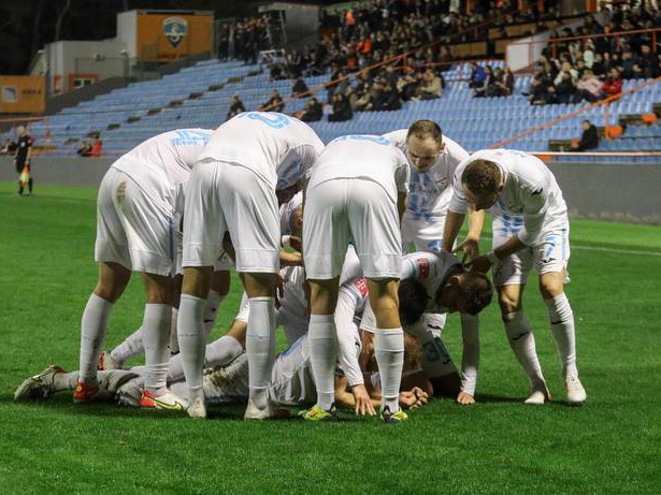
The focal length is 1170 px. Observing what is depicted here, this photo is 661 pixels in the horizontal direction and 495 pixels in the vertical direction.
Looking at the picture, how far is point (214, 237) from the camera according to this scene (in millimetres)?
5753

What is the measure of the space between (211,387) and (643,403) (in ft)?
7.90

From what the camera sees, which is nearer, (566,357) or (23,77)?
(566,357)

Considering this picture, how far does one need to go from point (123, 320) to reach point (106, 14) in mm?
52120

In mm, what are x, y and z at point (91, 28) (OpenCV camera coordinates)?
(-12127, -11144, 59358)

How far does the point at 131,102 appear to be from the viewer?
153ft

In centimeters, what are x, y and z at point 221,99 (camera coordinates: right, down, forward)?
(-378, -516, 4065)

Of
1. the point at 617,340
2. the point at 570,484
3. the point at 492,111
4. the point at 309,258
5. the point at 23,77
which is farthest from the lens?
the point at 23,77

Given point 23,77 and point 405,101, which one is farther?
point 23,77

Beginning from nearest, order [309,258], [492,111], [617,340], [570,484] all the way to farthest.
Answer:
[570,484]
[309,258]
[617,340]
[492,111]

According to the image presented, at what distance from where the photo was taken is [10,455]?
16.2 ft

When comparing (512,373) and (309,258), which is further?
(512,373)

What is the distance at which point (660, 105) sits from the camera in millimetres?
23056

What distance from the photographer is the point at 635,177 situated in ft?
66.1

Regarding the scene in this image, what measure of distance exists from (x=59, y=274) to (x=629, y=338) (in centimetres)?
674

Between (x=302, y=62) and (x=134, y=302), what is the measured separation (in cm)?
2841

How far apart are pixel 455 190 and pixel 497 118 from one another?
20560 mm

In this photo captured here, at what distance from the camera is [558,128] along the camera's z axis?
956 inches

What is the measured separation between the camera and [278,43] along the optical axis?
43.4 m

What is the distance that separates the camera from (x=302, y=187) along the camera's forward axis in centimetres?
632

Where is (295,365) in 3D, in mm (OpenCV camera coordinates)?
(-192, 640, 6324)

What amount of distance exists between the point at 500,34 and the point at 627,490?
28.7 metres

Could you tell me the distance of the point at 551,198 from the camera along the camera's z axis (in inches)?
270
